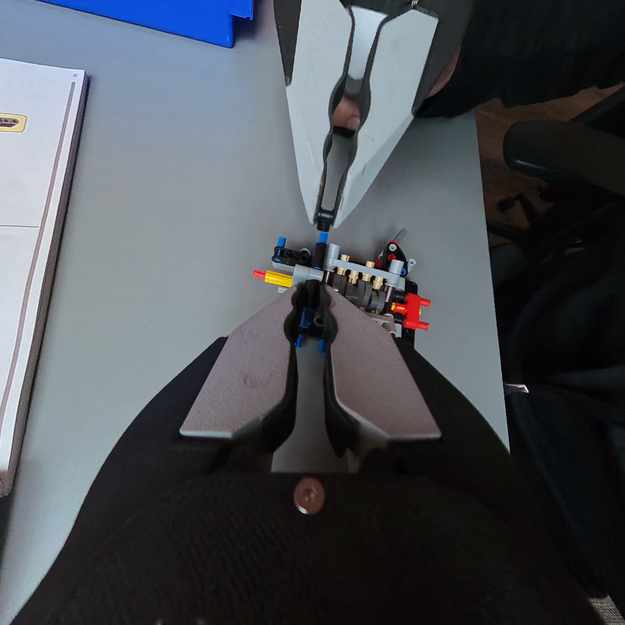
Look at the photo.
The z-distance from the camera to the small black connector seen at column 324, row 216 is one hundred forty-three millimetres.
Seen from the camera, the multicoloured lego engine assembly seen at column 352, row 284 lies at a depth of one hundred fifty-seven millimetres.
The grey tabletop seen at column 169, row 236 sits one hundred seventy-three millimetres from the camera.
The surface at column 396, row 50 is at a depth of one hundred twenty-two millimetres.
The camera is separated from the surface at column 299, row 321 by one hundred thirty-eight millimetres.
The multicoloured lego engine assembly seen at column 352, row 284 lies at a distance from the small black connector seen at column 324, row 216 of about forty-two millimetres.
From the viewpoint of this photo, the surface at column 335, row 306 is one hundred twelve millimetres away.
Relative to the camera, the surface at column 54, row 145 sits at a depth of one hundred seventy millimetres.
